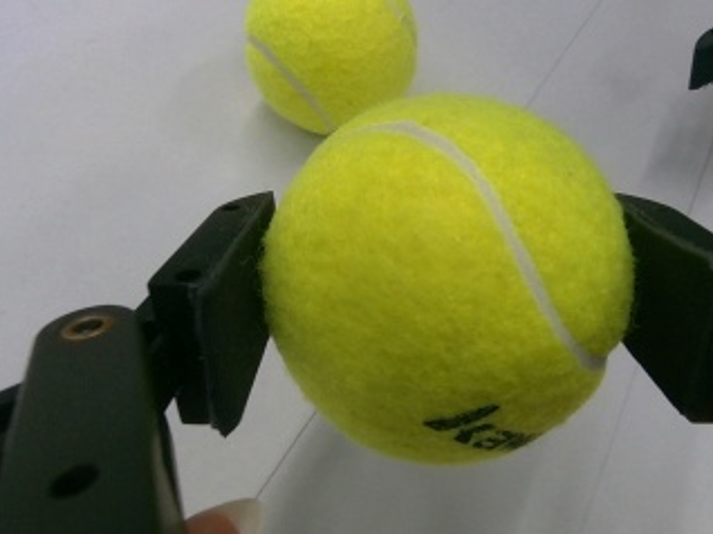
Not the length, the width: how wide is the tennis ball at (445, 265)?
0.062 m
